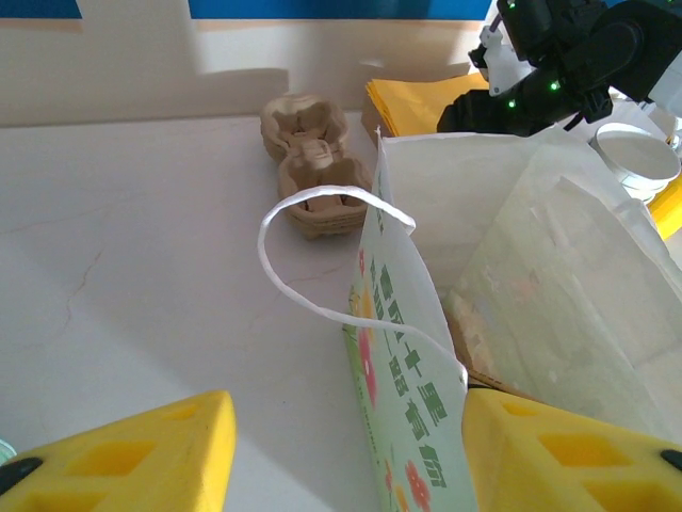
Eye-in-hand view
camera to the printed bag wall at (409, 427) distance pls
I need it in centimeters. Roughly 22.7 cm.
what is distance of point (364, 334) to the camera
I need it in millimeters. Roughly 318 mm.
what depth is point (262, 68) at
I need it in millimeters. Roughly 598 mm.
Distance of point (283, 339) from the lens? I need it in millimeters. Roughly 430 mm.
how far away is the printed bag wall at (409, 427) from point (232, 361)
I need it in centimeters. Roughly 23.4 cm.
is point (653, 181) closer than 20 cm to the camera No.
